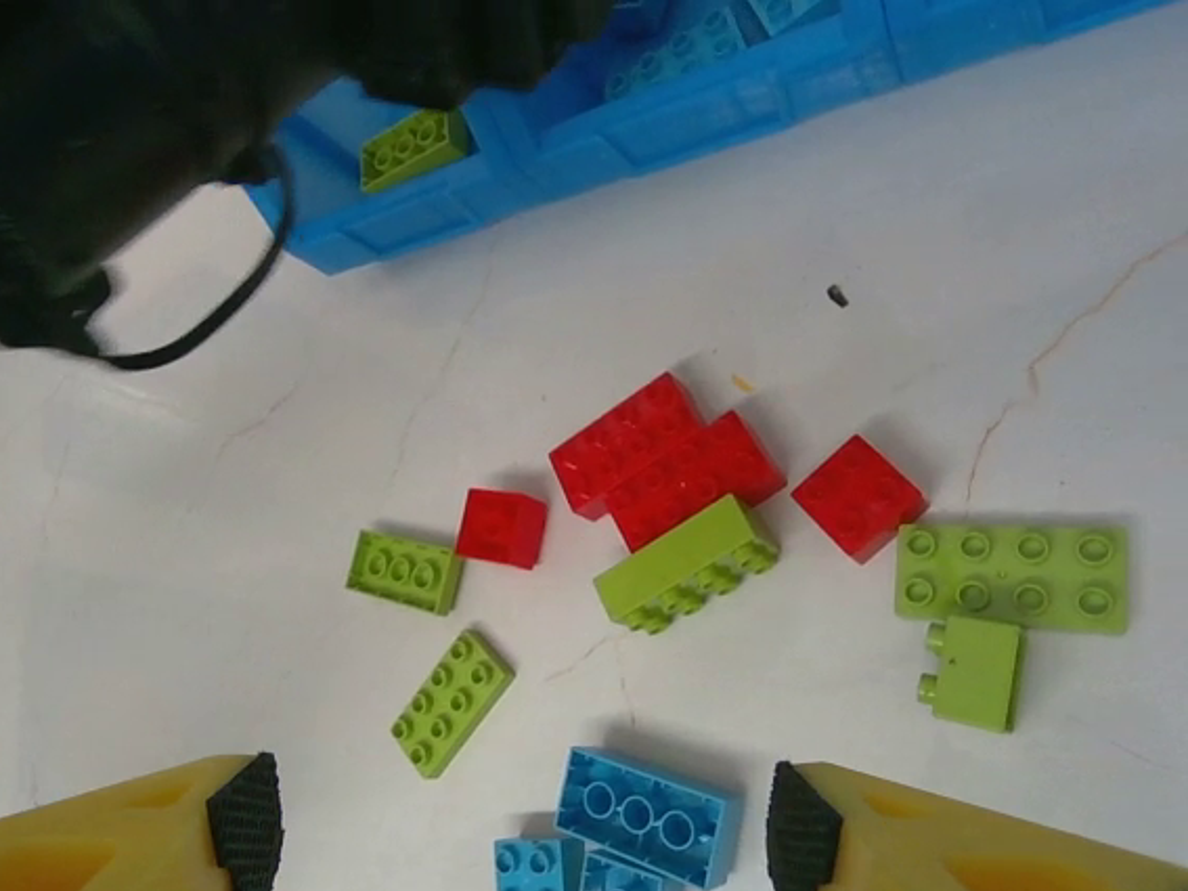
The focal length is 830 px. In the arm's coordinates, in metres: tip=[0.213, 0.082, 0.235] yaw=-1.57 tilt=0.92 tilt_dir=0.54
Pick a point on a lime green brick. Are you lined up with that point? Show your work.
Lime green brick: at (413, 143)
Going straight down, the gripper lands at: (896, 764)
Error right in the image ≈ -0.206 m
Error up in the image ≈ 0.321 m
Image right, in the arm's axes = (cos(yaw), sin(yaw)) = (cos(-1.57), sin(-1.57)) = (0.001, -1.000)
Image up, in the arm's axes = (-sin(yaw), cos(yaw)) = (1.000, 0.001)
Move = error right × image right + error up × image up = -0.206 × (0.001, -1.000) + 0.321 × (1.000, 0.001) = (0.321, 0.206) m
New position = tip + move = (0.213, 0.082) + (0.321, 0.206) = (0.534, 0.288) m
Distance to move = √(0.321² + 0.206²) = 0.381 m
Lined up (within 0.02 m)? 0.381 ≥ 0.02, so no
